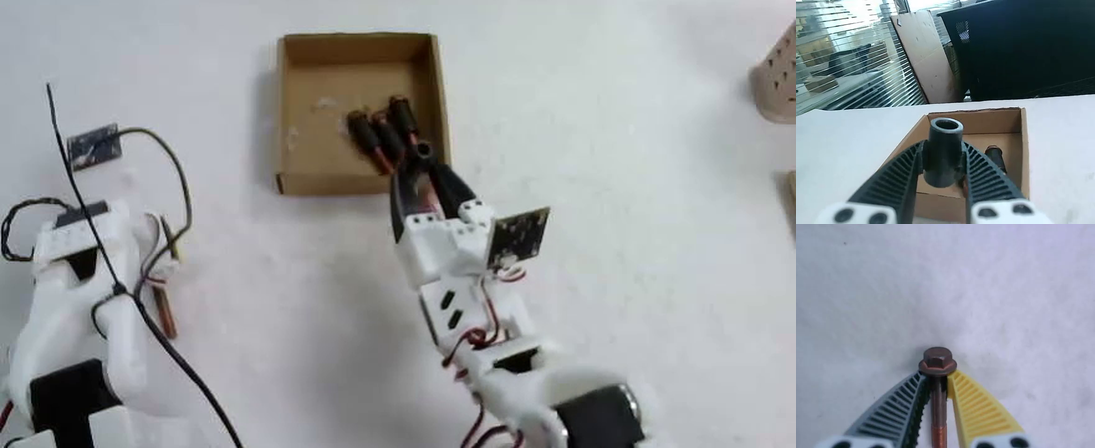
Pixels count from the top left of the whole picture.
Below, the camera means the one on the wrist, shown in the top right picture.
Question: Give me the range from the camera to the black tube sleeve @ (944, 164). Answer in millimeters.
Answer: approx. 121 millimeters

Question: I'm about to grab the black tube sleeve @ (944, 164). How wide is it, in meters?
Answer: approx. 0.020 meters

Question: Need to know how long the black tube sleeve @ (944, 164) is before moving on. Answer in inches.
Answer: approx. 1.6 inches

